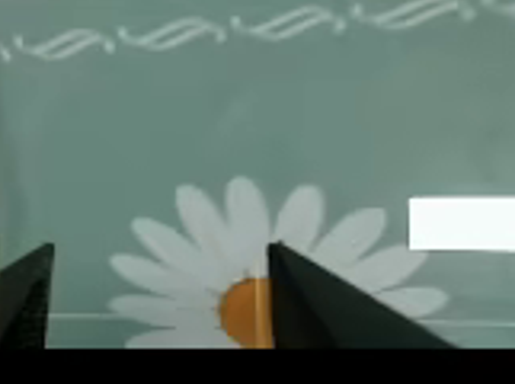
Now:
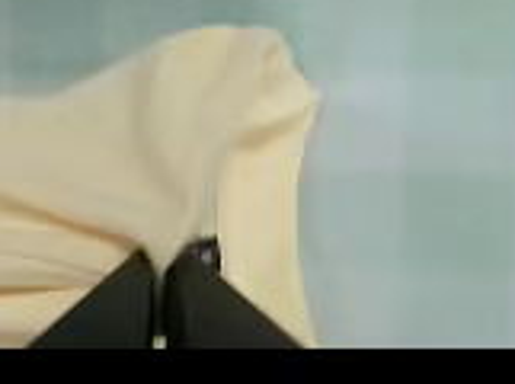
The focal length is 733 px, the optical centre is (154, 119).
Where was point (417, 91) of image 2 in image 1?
out of view
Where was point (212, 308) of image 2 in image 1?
on the gripper
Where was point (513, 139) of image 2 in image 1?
out of view
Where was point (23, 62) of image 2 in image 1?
out of view
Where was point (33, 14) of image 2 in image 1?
out of view
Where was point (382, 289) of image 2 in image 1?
out of view
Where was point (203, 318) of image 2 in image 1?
on the gripper
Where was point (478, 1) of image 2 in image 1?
out of view
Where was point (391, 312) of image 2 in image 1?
out of view
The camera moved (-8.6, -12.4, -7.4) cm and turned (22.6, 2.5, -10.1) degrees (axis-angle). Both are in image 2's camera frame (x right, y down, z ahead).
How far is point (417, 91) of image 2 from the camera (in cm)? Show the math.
Same point in image 1: out of view, so can't triangulate
Depth by eye ≈ 29.0 cm
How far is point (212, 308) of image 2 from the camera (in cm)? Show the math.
Same point in image 1: it moves with the camera, so can't triangulate
Depth by eye ≈ 15.0 cm
